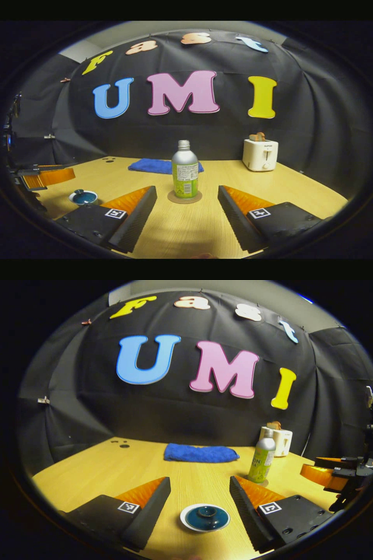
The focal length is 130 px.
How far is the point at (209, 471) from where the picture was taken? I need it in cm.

42.0

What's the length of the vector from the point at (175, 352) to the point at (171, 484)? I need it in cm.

65.5

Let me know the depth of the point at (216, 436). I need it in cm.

68.6

